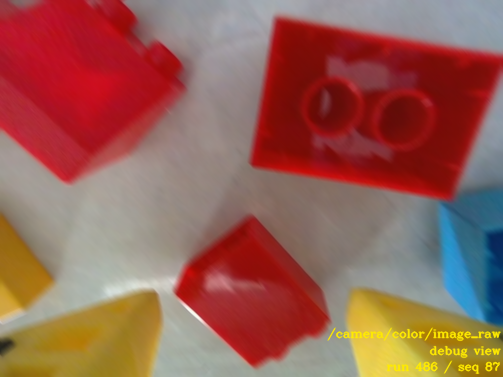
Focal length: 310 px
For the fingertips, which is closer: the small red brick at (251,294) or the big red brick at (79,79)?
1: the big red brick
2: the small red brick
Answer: 2
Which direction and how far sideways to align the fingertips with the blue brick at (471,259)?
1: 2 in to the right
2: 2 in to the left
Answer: 1
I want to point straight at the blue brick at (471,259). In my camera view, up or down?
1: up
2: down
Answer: 1
